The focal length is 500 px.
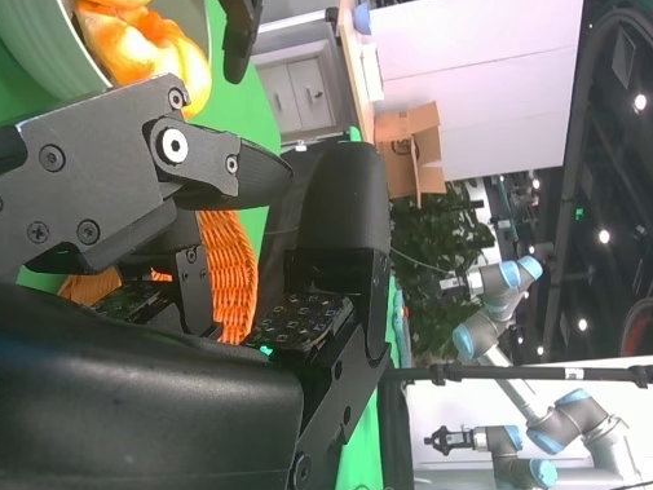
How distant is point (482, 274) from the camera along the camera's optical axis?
1.352 m

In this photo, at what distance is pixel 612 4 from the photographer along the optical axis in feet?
14.204

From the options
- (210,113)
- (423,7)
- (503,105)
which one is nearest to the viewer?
(210,113)

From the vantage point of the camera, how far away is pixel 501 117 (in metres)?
2.713

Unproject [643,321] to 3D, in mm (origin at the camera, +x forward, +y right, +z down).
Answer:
(5073, 3161, 764)

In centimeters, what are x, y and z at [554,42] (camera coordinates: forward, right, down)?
(244.7, 107.8, -96.3)

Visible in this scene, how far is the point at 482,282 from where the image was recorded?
4.425 ft

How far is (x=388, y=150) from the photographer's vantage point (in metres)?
2.482

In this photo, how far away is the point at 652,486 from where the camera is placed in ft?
5.309

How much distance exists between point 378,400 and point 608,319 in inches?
197.32

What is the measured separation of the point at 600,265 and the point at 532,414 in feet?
14.755

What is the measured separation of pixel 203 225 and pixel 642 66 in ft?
16.702

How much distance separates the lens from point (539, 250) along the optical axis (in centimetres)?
564.8

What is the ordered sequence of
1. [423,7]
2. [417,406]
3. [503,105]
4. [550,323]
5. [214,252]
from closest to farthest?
[214,252], [417,406], [423,7], [503,105], [550,323]

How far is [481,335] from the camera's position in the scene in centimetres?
167.8

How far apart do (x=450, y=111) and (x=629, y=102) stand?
3050 mm

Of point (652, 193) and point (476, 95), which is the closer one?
point (476, 95)

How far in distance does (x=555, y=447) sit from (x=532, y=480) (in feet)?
1.085

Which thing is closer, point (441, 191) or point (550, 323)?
point (441, 191)

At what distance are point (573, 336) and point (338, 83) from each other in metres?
4.311

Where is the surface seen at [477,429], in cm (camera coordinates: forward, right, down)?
(146.6, 44.2, 54.2)

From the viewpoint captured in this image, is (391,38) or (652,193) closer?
(391,38)

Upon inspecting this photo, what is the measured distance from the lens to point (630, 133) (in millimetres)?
4795
